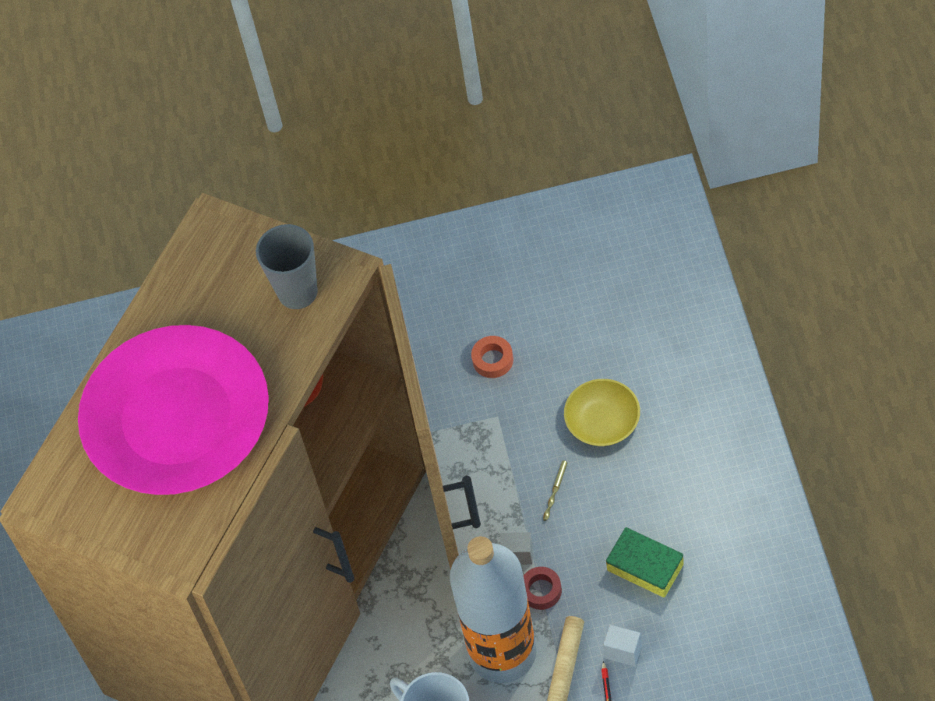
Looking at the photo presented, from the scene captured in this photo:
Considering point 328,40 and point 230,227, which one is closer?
point 230,227

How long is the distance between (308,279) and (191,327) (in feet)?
0.488

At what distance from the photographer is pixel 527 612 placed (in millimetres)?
3024

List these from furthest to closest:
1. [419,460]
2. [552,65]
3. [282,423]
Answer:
1. [552,65]
2. [419,460]
3. [282,423]

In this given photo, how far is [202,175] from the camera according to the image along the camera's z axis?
4.554 metres

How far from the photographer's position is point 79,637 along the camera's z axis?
9.815ft

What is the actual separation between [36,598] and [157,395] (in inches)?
23.24

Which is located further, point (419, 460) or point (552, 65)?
point (552, 65)

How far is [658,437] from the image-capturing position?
3.283 meters

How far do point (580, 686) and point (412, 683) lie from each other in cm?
23.3

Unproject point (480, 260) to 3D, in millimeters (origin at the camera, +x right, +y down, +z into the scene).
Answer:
(18, -127, 3450)

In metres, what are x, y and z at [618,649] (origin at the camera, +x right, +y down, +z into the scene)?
(0.191, 0.379, 3.091)

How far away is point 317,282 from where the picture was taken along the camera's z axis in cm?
284.2

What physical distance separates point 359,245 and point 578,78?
1.212 meters

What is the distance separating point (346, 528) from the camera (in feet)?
10.628

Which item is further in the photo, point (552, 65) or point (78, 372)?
point (552, 65)

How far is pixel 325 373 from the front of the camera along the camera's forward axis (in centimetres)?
307.1

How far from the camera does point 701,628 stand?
3139 millimetres

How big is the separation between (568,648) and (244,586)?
532 mm

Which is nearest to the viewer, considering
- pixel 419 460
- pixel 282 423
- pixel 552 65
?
pixel 282 423

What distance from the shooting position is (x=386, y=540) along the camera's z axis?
323.8cm

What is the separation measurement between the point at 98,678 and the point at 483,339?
0.700 m

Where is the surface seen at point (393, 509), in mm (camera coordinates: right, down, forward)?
(-99, 212, 3246)
